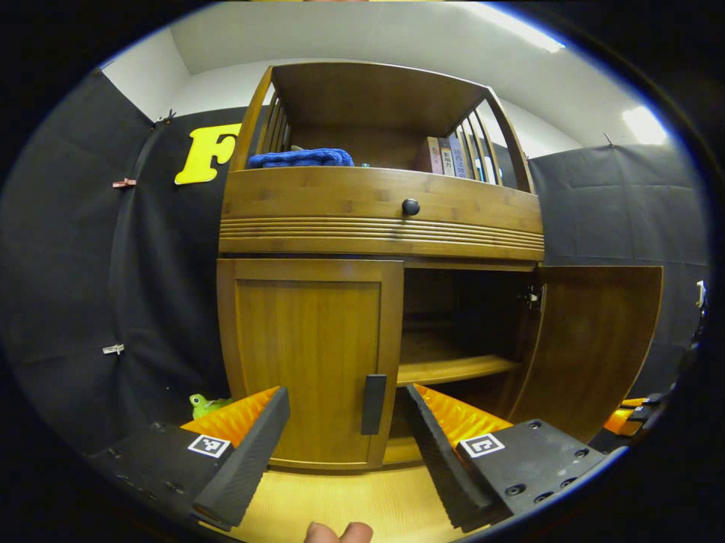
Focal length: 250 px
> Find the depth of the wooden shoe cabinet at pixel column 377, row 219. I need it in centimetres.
Depth: 33.8 cm.
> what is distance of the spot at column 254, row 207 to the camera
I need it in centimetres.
Looks like 32.0 cm.
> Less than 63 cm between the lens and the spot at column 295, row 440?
yes
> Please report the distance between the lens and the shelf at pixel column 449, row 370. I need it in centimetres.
The depth is 40.6 cm.
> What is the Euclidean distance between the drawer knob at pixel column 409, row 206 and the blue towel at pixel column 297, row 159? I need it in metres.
Around 0.222 m.
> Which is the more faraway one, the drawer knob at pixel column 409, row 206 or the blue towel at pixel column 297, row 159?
It's the blue towel.
